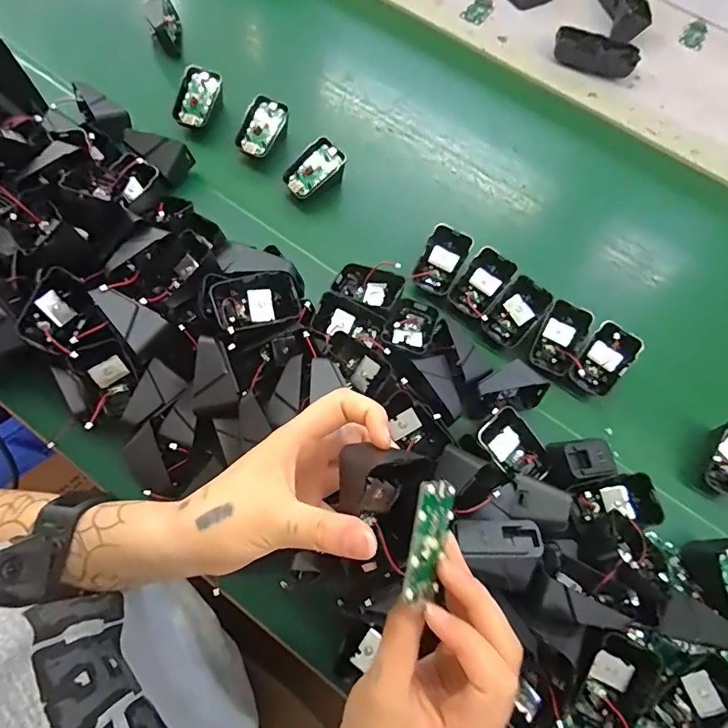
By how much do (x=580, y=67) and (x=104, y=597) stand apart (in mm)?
798

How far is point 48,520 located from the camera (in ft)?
0.954

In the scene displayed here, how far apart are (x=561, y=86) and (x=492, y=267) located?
34.1 cm

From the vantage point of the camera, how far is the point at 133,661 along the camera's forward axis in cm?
28.4

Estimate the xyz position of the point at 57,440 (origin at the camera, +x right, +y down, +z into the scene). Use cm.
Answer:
(-26.9, 6.7, 41.0)

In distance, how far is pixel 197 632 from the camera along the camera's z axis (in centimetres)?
39.6

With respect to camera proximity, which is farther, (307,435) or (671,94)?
(671,94)

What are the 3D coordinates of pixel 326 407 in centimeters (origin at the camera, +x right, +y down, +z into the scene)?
(-2.1, 2.5, 26.7)

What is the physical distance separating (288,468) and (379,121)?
19.70 inches

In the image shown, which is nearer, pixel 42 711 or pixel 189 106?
pixel 42 711

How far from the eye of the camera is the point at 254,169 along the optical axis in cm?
57.0

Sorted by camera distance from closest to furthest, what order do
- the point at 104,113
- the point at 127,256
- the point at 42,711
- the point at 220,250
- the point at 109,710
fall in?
the point at 42,711, the point at 109,710, the point at 127,256, the point at 220,250, the point at 104,113

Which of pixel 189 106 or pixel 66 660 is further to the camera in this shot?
pixel 189 106

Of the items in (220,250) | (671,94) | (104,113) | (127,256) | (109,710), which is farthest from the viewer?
(671,94)

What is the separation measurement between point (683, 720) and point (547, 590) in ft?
0.530

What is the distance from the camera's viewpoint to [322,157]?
1.704 feet

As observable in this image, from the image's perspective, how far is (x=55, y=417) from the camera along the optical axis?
452 millimetres

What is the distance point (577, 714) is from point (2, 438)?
0.690 m

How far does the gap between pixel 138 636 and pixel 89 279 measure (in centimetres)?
29.4

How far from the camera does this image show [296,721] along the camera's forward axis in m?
0.422

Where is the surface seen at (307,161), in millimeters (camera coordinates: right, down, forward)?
(-63, -226, 522)

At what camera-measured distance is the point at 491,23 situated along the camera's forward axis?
26.40 inches

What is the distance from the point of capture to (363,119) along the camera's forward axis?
1.929 ft
